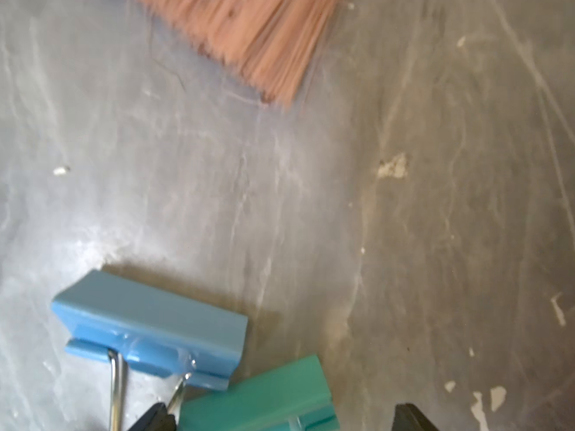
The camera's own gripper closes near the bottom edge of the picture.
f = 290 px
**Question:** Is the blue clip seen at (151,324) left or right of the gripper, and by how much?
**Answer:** 4 cm to the left

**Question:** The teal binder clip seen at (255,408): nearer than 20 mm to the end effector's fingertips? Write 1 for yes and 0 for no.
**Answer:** 1

